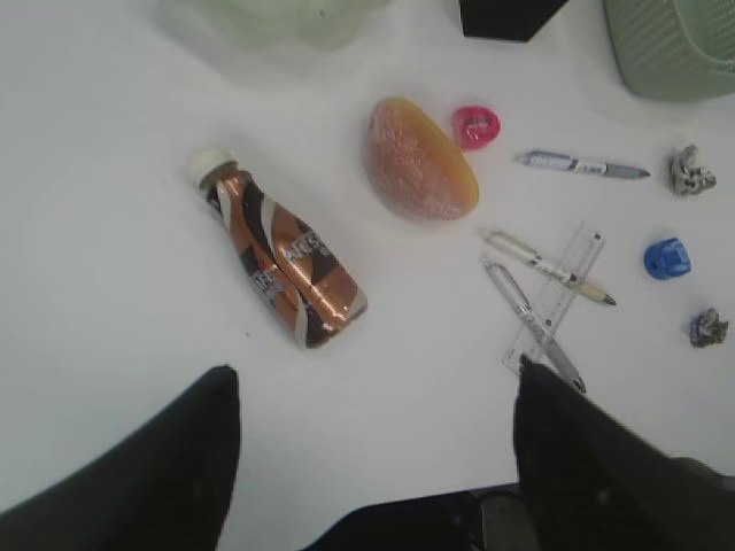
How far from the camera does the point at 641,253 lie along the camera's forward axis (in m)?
0.541

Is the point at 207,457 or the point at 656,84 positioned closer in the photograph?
the point at 207,457

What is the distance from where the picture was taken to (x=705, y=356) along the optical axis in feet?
1.764

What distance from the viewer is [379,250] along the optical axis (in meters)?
0.463

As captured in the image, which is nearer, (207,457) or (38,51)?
(207,457)

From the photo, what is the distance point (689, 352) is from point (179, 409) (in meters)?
0.552

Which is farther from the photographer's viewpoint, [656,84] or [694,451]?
[656,84]

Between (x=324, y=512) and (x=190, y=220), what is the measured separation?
234mm

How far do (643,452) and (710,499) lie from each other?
1.3 cm

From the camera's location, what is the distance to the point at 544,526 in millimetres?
104

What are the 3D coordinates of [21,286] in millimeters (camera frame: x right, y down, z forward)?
(-233, 20, 382)

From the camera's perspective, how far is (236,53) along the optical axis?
1.533ft

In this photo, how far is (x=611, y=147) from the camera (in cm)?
56.0

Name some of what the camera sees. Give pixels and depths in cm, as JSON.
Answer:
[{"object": "bottle", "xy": [283, 260], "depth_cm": 38.0}]

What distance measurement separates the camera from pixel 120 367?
1.275 feet

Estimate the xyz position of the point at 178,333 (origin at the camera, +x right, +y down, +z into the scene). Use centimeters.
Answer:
(-13.5, 5.5, 40.4)

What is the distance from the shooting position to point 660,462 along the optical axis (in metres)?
0.082

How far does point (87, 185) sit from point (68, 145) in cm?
3.3
